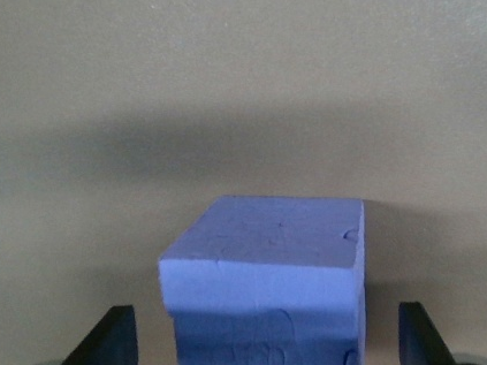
<question>How far am I from the purple block at <268, 319>, measured at the fingertips?</question>
<answer>about 40 millimetres</answer>
